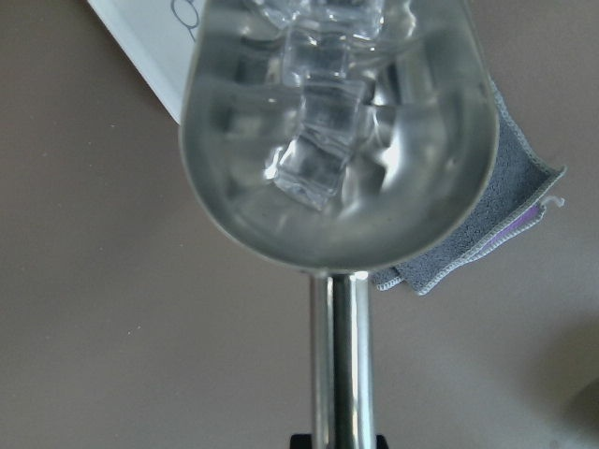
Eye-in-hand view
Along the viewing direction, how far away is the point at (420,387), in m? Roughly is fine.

Around 0.35 m.

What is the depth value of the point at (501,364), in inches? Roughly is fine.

Close to 14 in.

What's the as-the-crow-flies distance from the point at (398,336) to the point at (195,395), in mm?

Straight line: 161 mm.

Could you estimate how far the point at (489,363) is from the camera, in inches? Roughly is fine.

I'd estimate 14 in.

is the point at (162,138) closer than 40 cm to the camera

yes

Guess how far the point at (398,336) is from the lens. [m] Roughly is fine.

Looks like 0.33 m.

